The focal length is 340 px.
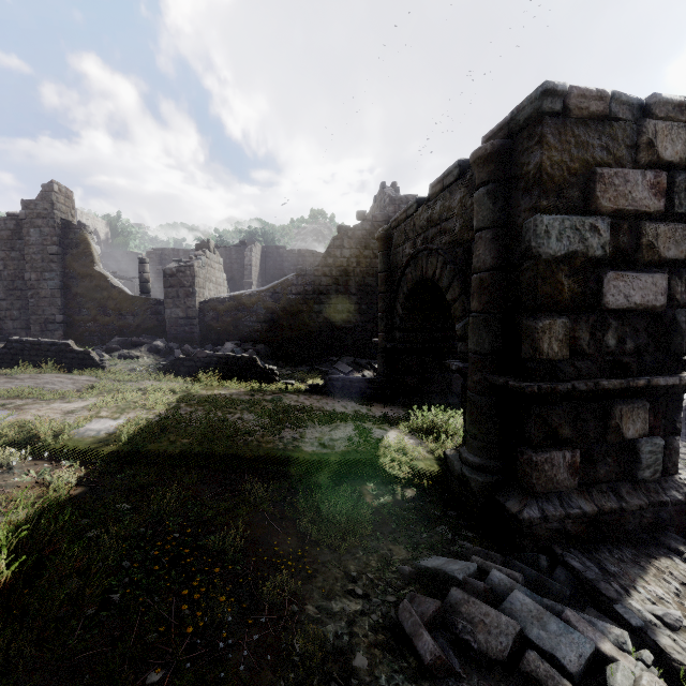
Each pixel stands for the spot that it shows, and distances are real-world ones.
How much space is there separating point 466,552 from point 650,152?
5.83 meters

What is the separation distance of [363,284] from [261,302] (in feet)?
15.4

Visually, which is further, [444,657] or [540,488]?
[540,488]

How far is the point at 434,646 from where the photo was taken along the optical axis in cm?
301

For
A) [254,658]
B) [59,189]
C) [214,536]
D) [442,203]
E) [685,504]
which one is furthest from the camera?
[59,189]

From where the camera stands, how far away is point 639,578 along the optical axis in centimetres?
417

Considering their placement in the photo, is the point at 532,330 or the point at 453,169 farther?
the point at 453,169

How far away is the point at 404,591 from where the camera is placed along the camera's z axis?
12.7 ft

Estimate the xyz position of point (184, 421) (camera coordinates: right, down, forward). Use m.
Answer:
(-2.93, 1.46, 6.37)

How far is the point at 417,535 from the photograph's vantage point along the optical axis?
487cm

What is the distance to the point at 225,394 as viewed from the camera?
28.5 ft

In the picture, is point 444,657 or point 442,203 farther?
point 442,203

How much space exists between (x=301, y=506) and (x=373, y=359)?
11.2 meters

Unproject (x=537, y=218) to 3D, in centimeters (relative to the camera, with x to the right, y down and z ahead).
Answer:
(247, -159, 436)

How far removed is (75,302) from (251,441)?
13483 millimetres

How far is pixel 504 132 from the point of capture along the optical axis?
196 inches

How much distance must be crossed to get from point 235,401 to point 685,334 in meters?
8.12

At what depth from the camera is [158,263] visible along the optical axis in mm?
33219

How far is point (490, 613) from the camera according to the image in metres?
3.34

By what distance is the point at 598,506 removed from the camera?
15.6 feet

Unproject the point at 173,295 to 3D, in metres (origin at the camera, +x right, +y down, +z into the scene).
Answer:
(-7.28, -2.04, 14.70)

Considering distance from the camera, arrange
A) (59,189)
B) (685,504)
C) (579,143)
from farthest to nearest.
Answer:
(59,189) > (685,504) > (579,143)

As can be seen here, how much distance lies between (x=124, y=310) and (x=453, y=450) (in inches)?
578
